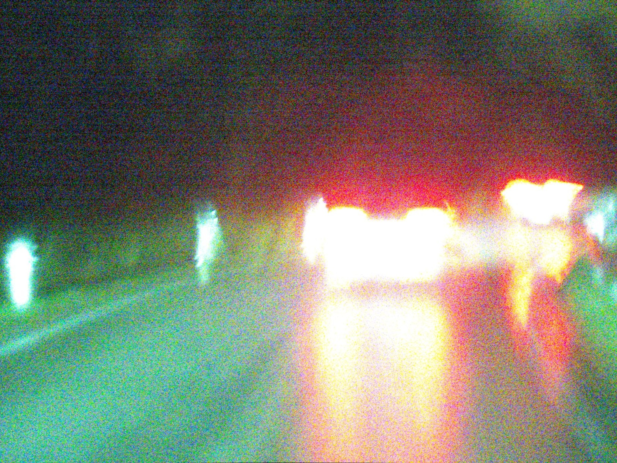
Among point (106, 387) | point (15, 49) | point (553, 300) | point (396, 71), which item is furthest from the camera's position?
point (396, 71)

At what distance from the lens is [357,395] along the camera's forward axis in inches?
389

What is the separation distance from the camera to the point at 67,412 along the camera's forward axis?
8.93 m

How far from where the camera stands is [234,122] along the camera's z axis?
41423mm

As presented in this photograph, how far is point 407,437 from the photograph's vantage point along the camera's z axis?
8287 mm

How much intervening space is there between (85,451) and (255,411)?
4.93 feet

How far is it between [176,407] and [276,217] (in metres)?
28.6

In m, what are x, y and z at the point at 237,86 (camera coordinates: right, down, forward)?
(-2.23, -4.53, 41.50)

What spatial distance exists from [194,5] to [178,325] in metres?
28.8

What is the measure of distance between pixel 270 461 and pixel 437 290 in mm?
11066

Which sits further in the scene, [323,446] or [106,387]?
[106,387]

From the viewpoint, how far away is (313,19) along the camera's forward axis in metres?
39.7

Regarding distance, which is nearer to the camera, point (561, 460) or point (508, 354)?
point (561, 460)

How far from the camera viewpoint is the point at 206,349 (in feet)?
39.7

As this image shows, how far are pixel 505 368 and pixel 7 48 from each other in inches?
716

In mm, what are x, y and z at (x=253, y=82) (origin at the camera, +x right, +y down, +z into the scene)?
(-1712, -4610, 41066)

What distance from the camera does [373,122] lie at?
46.0 metres

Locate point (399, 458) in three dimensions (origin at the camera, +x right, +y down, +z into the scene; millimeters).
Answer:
(521, 1282, 7549)

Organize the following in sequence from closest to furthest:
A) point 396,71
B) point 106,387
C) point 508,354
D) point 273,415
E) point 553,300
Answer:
point 273,415 < point 106,387 < point 508,354 < point 553,300 < point 396,71

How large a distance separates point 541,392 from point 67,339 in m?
4.94

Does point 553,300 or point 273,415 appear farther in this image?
point 553,300

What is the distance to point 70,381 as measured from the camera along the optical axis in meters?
10.3

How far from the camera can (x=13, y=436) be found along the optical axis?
7988 millimetres
